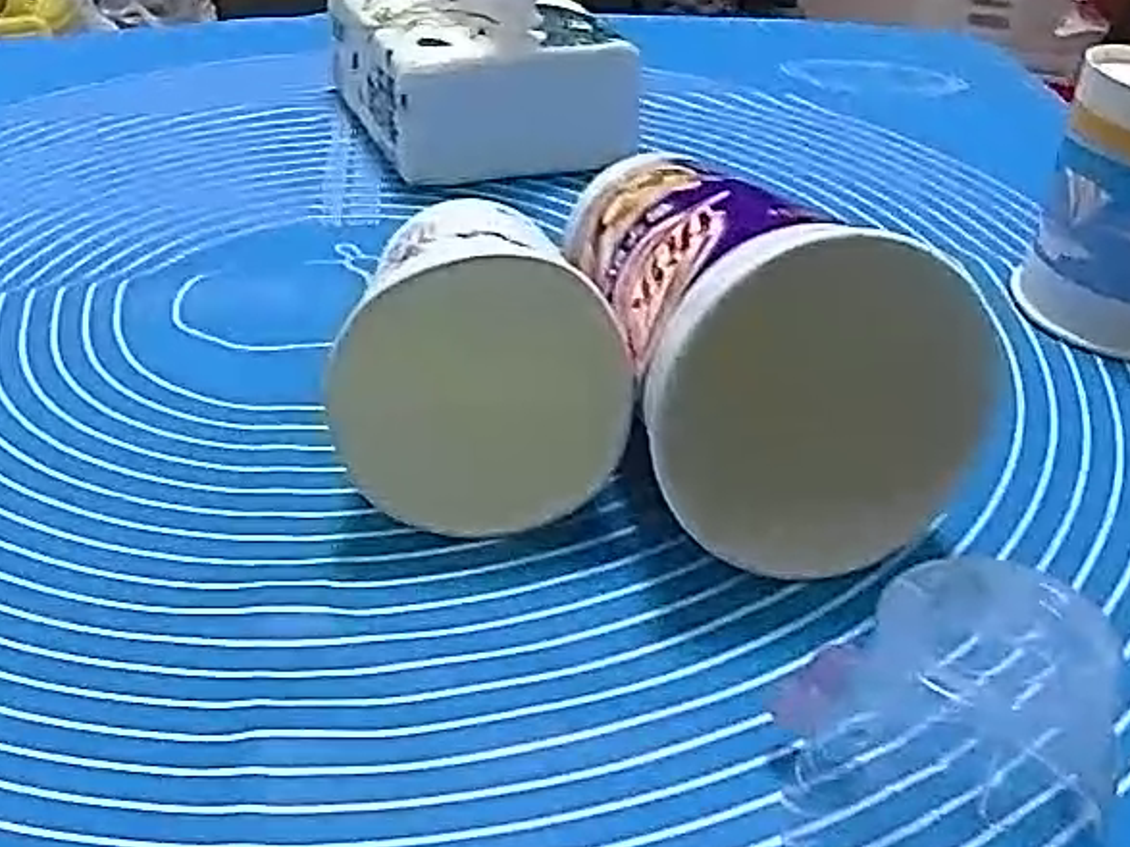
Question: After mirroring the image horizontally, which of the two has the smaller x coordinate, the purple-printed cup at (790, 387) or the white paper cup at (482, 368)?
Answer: the purple-printed cup

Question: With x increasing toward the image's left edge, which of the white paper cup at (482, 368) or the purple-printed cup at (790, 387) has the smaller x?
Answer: the purple-printed cup

